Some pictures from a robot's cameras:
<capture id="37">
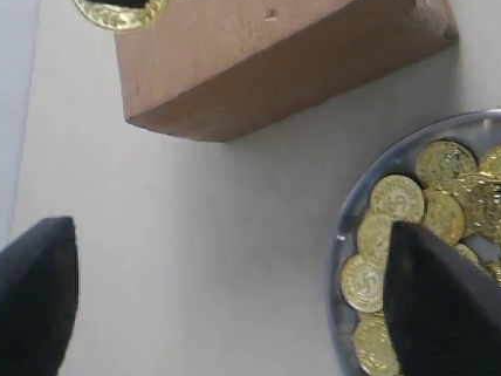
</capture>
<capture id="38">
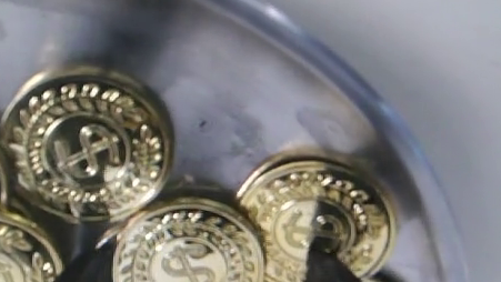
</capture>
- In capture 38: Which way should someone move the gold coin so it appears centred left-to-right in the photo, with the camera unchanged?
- right
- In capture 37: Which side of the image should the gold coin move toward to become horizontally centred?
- left
